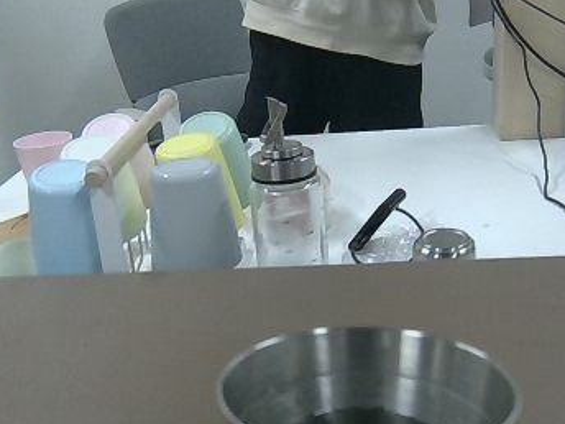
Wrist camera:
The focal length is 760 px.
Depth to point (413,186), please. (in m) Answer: 1.105 m
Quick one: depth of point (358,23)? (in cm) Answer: 134.4 cm
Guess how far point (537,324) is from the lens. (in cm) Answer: 57.9 cm
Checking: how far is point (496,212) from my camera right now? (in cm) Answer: 97.9 cm
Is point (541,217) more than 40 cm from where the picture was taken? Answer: yes
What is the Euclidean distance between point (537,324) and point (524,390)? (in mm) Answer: 75 mm
